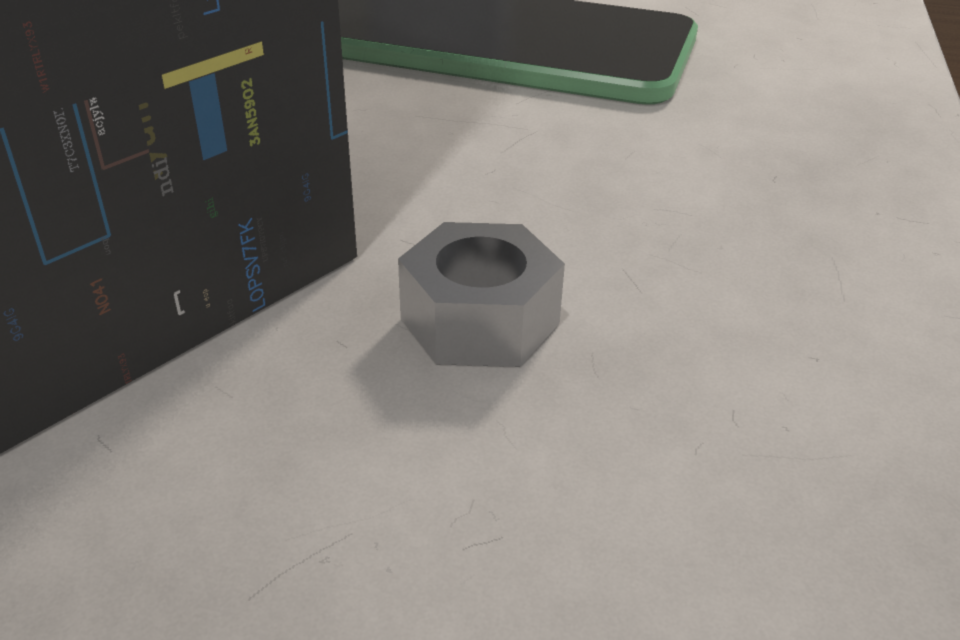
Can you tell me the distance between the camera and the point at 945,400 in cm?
19.7

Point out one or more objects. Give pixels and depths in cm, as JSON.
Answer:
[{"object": "phone", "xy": [526, 43], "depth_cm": 33.2}]

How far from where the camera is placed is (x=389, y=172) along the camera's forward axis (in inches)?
10.70

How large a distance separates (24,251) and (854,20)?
0.338 metres

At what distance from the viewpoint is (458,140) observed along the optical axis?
0.289 metres

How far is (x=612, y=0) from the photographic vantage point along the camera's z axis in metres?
0.396

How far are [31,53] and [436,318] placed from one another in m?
0.089

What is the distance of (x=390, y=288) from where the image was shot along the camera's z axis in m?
0.226

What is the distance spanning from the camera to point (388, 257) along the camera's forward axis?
0.236 metres

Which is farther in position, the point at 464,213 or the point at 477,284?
the point at 464,213

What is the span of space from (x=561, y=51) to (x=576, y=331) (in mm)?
150

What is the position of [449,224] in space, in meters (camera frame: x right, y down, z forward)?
(-0.007, -0.022, 0.217)

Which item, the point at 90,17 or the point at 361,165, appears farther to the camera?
the point at 361,165

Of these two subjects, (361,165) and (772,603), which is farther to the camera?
(361,165)

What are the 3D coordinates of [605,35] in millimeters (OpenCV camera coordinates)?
(46, -104, 340)

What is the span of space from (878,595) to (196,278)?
14.5cm

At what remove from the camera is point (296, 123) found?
201 millimetres

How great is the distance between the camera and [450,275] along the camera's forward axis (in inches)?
8.52
